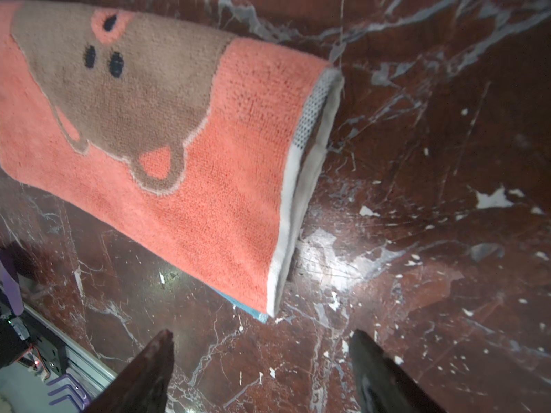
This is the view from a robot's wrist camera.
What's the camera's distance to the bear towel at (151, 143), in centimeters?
12.8 cm
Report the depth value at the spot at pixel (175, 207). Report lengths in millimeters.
136 mm
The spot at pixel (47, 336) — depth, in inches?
12.4 in
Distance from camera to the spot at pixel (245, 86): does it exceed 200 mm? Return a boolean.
false
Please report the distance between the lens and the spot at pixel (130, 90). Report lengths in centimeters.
12.2 cm
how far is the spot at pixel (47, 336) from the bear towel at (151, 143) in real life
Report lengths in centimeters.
38.7 cm
